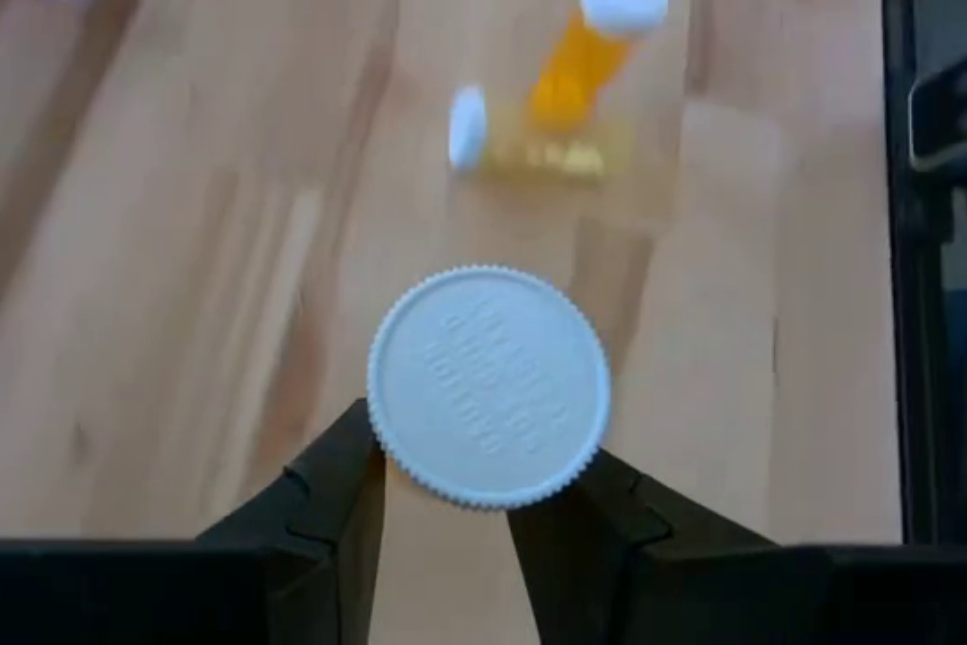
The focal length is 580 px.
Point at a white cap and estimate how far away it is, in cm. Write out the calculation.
Location: (489, 377)
Edge pixels: (367, 387), (609, 387)
Size in the image = 609 - 367 = 242 px
True size ≈ 2.8 cm
Depth = focal length × true size / size in the image = 580 × 2.8 / 242 = 6.7 cm
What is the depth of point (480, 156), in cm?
22.3
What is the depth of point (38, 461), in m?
0.178
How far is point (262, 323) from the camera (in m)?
0.198
